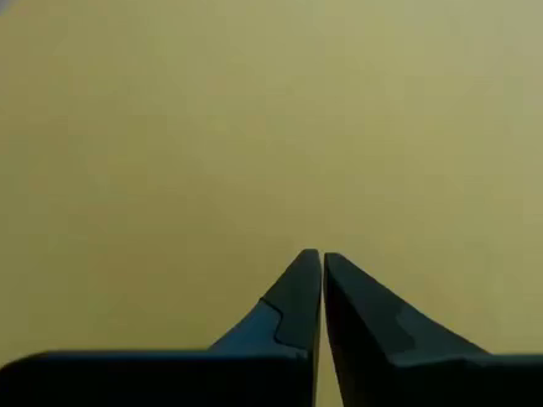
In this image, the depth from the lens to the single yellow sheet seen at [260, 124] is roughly 158 millimeters.
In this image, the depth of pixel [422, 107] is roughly 173 millimeters.
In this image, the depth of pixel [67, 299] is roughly 134 millimeters.
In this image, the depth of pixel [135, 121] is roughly 150 millimeters.
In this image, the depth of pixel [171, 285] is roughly 141 millimeters.
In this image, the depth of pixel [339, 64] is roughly 170 millimeters.
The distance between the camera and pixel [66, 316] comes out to 133 millimeters.
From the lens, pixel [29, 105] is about 144 millimeters away.
